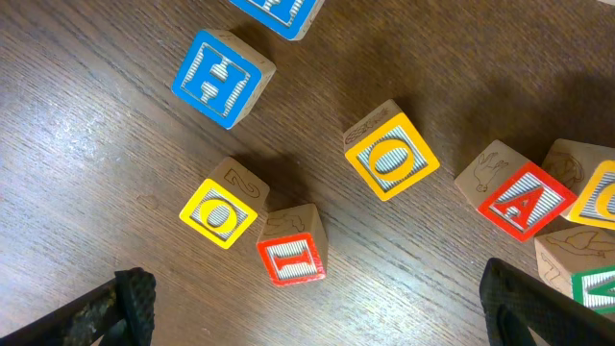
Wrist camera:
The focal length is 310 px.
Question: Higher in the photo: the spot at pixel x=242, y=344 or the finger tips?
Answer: the finger tips

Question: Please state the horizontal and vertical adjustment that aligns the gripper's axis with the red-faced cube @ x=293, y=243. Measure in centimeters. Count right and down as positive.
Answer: [-0.7, +2.8]

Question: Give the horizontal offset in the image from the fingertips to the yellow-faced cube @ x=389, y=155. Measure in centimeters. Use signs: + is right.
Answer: +3.5

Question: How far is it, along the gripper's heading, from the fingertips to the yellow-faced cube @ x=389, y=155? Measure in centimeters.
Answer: 5.2

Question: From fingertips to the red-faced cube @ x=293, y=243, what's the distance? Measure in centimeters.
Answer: 6.1

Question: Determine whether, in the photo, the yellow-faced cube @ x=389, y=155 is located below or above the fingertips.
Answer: above

